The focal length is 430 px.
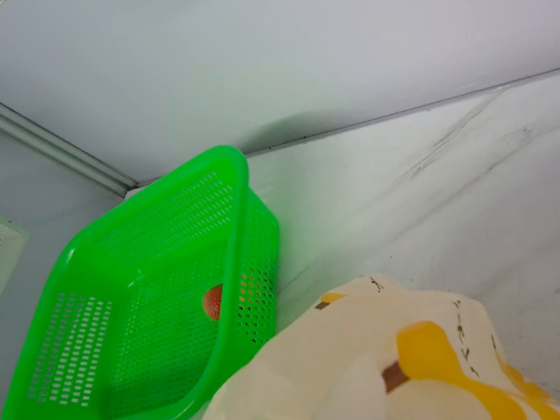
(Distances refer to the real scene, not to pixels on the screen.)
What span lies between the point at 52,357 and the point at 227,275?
34.7 centimetres

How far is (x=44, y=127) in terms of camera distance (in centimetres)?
79.0

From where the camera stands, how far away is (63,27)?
547 millimetres

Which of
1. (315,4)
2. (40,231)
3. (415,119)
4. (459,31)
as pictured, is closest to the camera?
(459,31)

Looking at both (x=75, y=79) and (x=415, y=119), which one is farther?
(x=75, y=79)

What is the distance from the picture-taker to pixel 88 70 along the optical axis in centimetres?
60.7

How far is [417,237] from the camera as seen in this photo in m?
0.379

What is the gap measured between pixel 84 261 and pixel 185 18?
352 mm

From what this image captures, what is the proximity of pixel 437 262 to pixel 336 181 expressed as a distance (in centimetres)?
16.4

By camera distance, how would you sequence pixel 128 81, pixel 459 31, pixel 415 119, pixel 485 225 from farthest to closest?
pixel 128 81, pixel 415 119, pixel 459 31, pixel 485 225

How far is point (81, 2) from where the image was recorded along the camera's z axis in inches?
19.76

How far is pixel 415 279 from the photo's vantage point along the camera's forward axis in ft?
1.185

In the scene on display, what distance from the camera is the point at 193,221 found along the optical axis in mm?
577

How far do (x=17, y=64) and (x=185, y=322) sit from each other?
393mm

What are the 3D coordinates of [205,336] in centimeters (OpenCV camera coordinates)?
(-8.1, 13.7, 52.0)

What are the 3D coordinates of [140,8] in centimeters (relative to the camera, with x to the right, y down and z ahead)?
(-13.7, -19.3, 48.1)

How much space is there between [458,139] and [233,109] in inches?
11.93

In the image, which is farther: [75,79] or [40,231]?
[40,231]

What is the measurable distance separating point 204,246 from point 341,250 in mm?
226

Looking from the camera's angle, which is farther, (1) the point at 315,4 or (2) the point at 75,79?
(2) the point at 75,79

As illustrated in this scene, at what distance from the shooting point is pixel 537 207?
312 mm

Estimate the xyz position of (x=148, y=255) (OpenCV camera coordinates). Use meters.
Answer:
(-0.176, 0.060, 0.644)

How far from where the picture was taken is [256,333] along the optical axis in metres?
0.411
